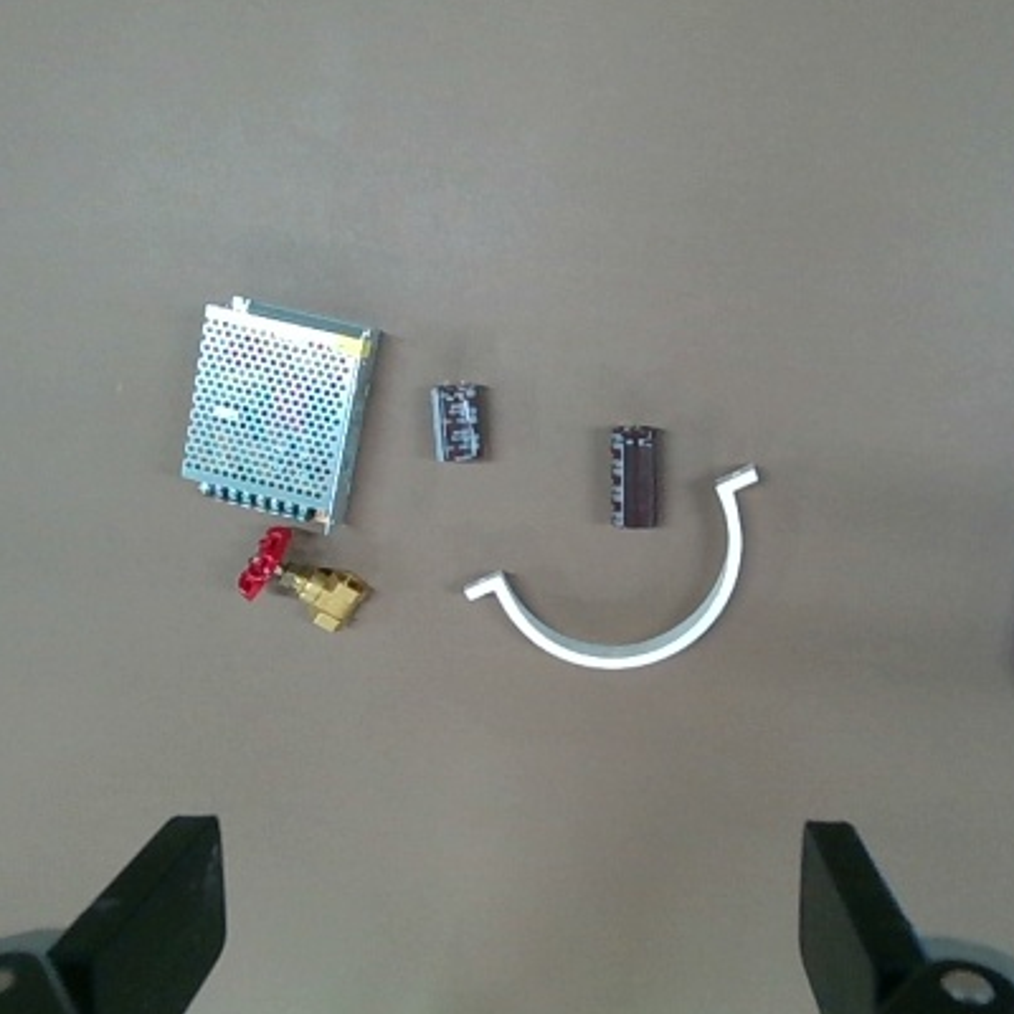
If you push the perforated metal power supply toward the centre of the photo, on which side of it are you, right or left?
Answer: Left.
The perforated metal power supply is not as close as the dark electrolytic capacitor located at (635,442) to which side edge of the photo, left or right?
Answer: Right.
